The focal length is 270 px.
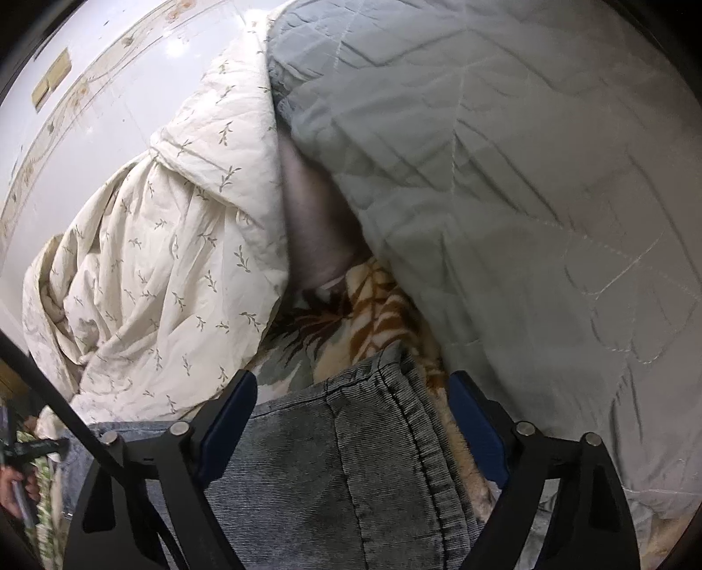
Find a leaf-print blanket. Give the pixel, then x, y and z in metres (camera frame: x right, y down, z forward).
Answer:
[364,316], at (0.010, 0.012, 0.204)

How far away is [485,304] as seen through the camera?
10.1 centimetres

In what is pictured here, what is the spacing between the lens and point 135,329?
0.25 m

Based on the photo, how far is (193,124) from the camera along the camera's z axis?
0.18 m

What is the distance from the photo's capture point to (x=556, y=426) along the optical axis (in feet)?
0.26

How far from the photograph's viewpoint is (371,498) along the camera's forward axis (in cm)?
12.4

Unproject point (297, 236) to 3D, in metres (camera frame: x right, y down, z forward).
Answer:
(-0.045, -0.053, 0.218)

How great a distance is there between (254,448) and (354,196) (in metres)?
0.19

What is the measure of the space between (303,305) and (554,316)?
20.3 cm

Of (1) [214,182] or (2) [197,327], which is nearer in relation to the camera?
(1) [214,182]

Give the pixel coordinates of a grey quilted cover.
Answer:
[505, 197]

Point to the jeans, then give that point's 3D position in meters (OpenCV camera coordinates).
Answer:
(307,461), at (-0.029, 0.108, 0.156)

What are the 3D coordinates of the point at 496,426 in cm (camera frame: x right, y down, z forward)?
(4.6, 4.1, 7.1)

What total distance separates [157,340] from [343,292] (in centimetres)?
22.9

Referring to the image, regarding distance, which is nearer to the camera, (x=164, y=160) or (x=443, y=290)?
(x=443, y=290)

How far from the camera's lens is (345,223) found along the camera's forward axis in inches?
9.29

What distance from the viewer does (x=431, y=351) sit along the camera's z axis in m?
0.16

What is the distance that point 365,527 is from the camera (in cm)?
11.4

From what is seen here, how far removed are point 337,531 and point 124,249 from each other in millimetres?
385

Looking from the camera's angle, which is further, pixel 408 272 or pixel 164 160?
pixel 164 160
